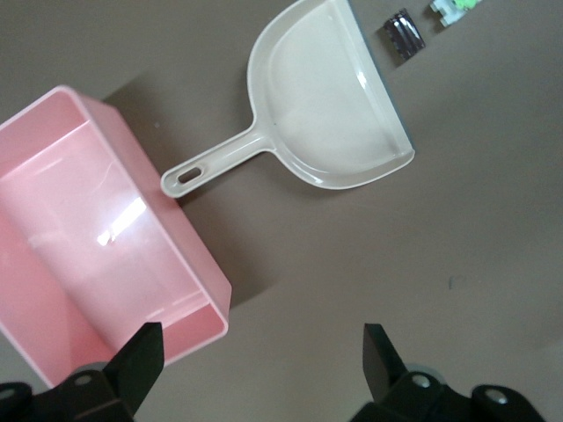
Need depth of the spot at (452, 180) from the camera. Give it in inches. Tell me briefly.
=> 18.3 in, roughly.
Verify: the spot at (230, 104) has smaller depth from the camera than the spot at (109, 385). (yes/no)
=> No.
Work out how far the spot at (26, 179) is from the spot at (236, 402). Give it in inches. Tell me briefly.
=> Best guess: 17.7 in.
